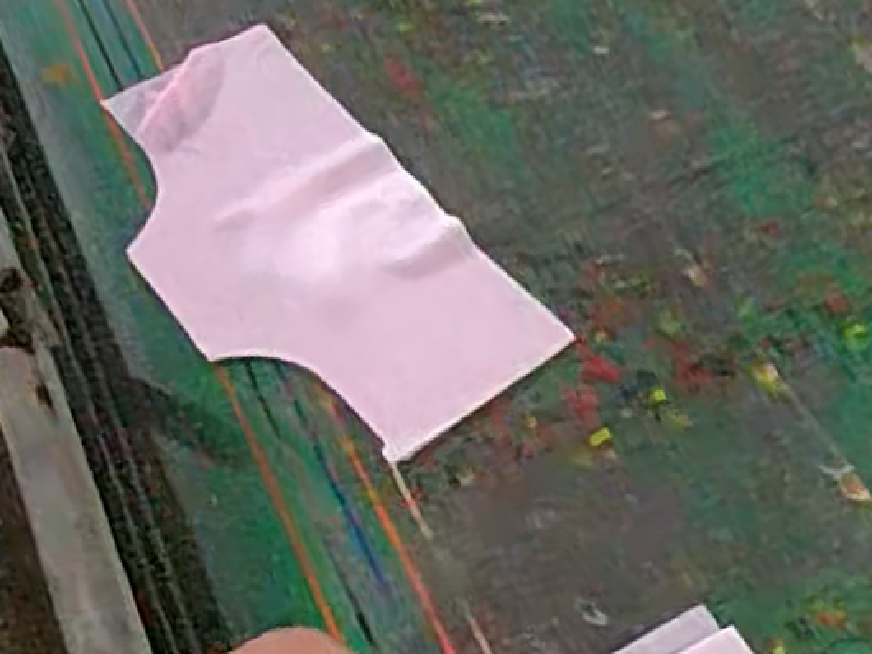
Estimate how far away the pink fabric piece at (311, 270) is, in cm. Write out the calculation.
Edge pixels: (126, 88), (460, 423)
Real size ≈ 27.8 cm
Apparent size = √((460 - 126)² + (423 - 88)²) = 473 px
Focal length ≈ 1210 px
Depth = focal length × real size / apparent size = 1210 × 27.8 / 473 = 71.1 cm
